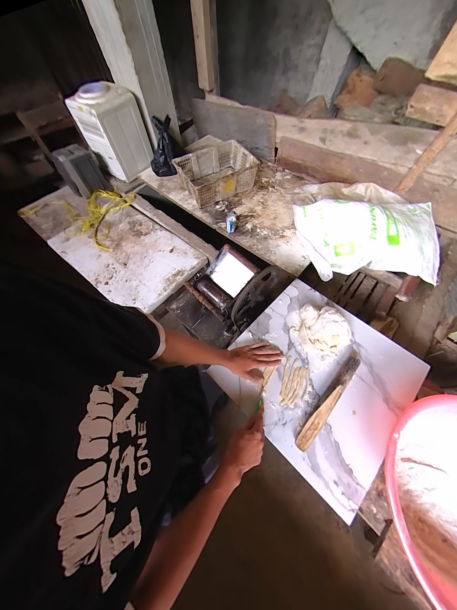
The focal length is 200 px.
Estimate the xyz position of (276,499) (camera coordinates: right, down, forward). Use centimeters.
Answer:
(27.1, 109.9, 110.7)

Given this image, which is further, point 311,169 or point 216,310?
point 311,169

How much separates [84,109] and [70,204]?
1.798ft

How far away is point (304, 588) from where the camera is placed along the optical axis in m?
1.006

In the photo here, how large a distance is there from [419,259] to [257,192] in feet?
3.199

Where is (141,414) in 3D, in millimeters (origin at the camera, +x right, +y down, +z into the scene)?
(-142, 177, 317)

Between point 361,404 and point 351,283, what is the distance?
0.830 metres

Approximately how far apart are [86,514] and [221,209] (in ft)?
4.481

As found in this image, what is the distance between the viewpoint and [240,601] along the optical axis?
1.022m

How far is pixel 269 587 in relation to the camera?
102.6 cm

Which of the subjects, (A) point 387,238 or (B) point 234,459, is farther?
(A) point 387,238

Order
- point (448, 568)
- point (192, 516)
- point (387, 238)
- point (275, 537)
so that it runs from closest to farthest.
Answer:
1. point (192, 516)
2. point (448, 568)
3. point (387, 238)
4. point (275, 537)

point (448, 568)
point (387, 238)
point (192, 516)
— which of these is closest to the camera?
point (192, 516)

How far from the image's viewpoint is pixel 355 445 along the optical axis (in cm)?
52.2

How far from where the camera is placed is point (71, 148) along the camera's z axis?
3.971 ft

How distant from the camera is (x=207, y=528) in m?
0.343

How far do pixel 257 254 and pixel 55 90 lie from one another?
6.947 ft

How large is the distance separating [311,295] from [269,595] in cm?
157.3

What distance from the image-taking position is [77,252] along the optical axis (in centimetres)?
117.8

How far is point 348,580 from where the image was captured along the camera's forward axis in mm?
979

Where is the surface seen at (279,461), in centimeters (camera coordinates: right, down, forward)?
(31.6, 96.6, 120.8)

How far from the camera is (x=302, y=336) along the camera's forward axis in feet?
2.122

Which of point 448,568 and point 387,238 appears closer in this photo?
point 448,568
